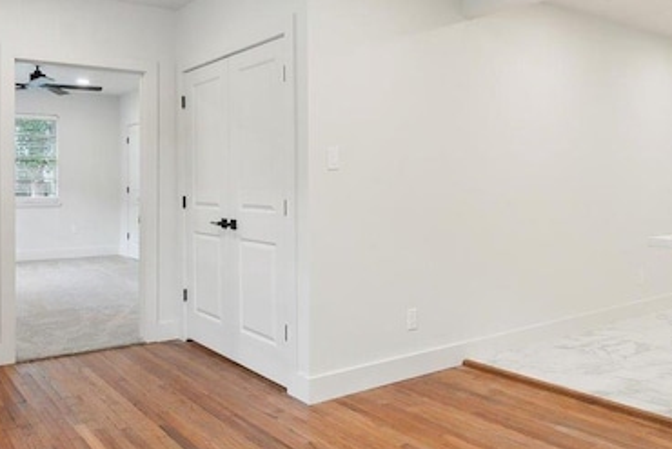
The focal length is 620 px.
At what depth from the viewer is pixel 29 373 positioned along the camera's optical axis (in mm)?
3871

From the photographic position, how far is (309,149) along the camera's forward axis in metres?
3.41

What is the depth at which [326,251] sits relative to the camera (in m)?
3.51

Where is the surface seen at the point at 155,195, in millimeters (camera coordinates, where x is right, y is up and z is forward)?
(-1387, 224, 4634)

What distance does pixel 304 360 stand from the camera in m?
3.52

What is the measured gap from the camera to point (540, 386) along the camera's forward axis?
3.82 m

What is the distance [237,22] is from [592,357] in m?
3.30

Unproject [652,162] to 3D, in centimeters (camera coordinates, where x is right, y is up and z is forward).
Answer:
(283, 57, 575)

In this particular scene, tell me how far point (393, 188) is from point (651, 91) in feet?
10.7

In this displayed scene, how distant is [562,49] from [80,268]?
660 cm

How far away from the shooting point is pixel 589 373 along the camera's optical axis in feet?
13.3

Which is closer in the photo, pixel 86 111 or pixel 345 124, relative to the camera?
pixel 345 124

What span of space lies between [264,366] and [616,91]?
3.76 metres

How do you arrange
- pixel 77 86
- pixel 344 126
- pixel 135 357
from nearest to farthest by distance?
pixel 344 126 → pixel 135 357 → pixel 77 86

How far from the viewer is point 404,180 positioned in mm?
3880

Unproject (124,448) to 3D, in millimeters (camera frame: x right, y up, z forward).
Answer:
(-975, -1020, 2842)

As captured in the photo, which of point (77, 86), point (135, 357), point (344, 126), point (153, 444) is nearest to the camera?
point (153, 444)

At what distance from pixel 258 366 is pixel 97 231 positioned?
21.9 feet

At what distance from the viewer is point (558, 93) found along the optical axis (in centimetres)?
488

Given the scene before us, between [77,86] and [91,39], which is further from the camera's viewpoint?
[77,86]

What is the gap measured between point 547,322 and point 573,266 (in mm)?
523

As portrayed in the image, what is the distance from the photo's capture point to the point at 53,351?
4.35m

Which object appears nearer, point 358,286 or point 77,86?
point 358,286
